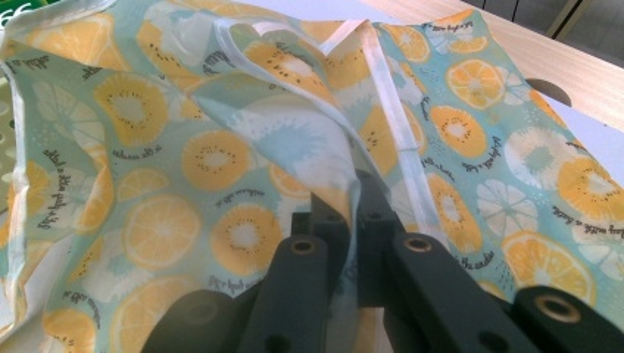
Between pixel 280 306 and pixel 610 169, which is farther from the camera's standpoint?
pixel 610 169

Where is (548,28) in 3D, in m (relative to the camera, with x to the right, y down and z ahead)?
(0.951, -0.592, 1.274)

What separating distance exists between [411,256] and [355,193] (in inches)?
1.23

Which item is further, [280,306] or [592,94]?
[592,94]

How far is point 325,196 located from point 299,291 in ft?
0.138

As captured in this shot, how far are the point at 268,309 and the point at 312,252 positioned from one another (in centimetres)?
1.9

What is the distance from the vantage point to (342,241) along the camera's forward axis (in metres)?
0.084

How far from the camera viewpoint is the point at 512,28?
33.2cm

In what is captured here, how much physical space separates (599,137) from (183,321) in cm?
30.3

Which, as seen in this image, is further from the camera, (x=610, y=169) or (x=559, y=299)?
(x=610, y=169)

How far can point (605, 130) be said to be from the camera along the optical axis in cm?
24.0

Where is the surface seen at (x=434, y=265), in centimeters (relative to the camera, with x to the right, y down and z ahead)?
(2.6, 1.9, 6.7)

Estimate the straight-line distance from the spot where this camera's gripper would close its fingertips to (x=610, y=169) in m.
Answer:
0.229

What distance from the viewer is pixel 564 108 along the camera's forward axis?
0.253 metres

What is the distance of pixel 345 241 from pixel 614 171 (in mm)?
246

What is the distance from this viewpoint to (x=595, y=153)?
0.755ft

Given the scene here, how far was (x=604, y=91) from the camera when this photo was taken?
283 mm

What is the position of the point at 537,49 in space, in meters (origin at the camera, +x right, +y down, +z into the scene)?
(0.225, -0.126, 0.315)

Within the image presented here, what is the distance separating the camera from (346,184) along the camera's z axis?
102 millimetres

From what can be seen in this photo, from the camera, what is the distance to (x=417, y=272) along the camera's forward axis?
65mm

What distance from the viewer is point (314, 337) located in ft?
0.161

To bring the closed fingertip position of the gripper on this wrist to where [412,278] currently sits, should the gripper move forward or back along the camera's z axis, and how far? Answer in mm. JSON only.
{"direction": "back", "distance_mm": 49}

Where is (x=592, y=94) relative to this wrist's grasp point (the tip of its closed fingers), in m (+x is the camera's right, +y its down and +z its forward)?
(0.241, -0.079, 0.170)

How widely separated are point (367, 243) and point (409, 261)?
0.016 m
